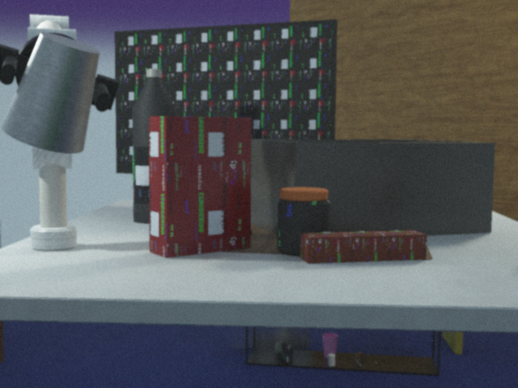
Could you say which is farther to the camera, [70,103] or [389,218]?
[389,218]

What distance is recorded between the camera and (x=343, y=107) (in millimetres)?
6389

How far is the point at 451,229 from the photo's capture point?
1.262 metres

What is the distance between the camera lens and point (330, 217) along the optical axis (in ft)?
3.879

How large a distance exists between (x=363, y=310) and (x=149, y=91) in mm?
771

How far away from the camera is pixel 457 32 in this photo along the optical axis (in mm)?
5324

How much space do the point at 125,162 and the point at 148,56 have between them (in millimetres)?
269

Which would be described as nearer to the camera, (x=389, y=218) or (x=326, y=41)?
(x=389, y=218)

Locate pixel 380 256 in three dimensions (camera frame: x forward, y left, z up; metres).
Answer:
(1.002, -0.177, -0.092)

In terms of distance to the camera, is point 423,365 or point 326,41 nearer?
point 326,41

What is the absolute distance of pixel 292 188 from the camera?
1066mm

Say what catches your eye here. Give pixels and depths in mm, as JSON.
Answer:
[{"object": "box", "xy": [199, 184], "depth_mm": 1037}, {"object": "cup", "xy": [54, 95], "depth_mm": 629}]

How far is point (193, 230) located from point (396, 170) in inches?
15.76

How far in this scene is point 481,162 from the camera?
127.0 centimetres

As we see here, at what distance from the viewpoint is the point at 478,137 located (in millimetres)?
5218

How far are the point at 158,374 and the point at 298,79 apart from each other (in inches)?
78.77

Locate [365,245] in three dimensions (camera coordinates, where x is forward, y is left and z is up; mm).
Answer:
(995, -155, -75)

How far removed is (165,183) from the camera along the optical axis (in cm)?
100.5
